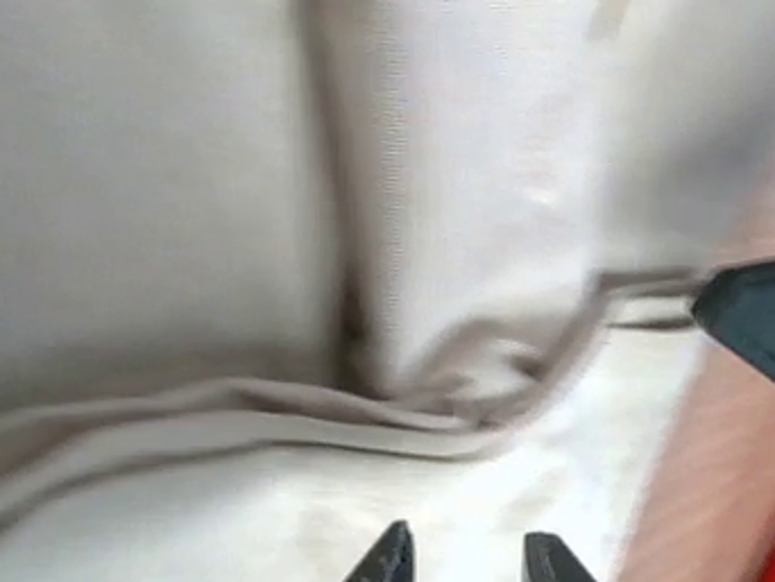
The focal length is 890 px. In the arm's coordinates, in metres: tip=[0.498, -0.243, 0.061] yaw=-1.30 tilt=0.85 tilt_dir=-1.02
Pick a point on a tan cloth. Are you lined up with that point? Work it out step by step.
Tan cloth: at (155, 170)
Going straight down, the gripper lands at: (349, 453)
Offset right in the picture: about -0.023 m
Offset up in the picture: about 0.060 m
Picture right, in the arm's axes = (cos(yaw), sin(yaw)) = (cos(-1.30), sin(-1.30)) = (0.267, -0.964)
Picture up, in the arm's axes = (-sin(yaw), cos(yaw)) = (0.964, 0.267)
Move = offset right * picture right + offset up * picture up = -0.023 * (0.267, -0.964) + 0.060 * (0.964, 0.267) = (0.052, 0.038) m
New position = tip + move = (0.498, -0.243) + (0.052, 0.038) = (0.550, -0.205) m
Length of the move = sqrt(0.052^2 + 0.038^2) = 0.064 m
Lined up (within 0.02 m)? 0.064 >= 0.02, so no
